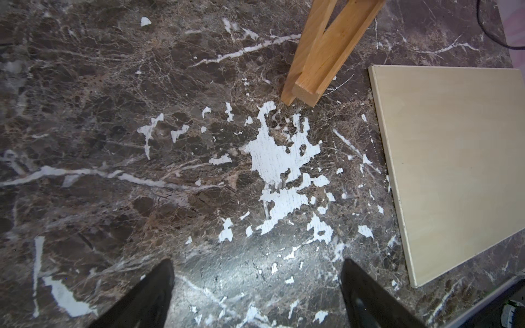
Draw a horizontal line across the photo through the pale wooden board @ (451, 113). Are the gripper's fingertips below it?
Yes.
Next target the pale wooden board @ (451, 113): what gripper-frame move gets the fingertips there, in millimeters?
Go 334 mm right, 18 mm up and 253 mm forward.
